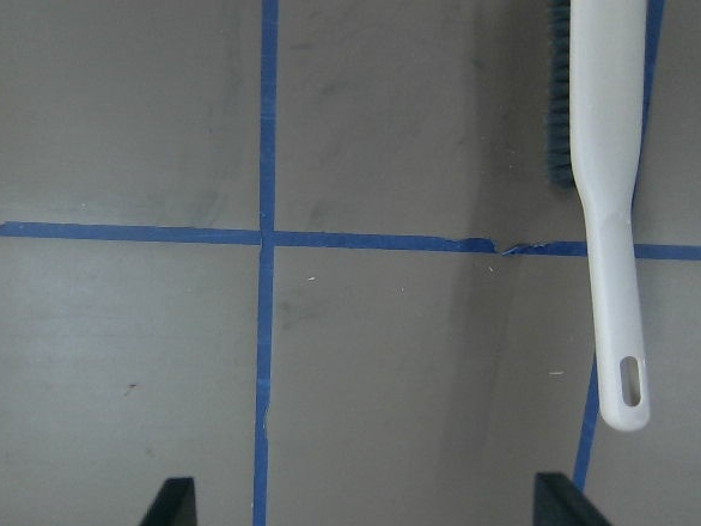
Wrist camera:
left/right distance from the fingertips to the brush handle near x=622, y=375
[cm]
Right: 15.4 cm.
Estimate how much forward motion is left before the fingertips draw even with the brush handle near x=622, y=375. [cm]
14.4 cm.
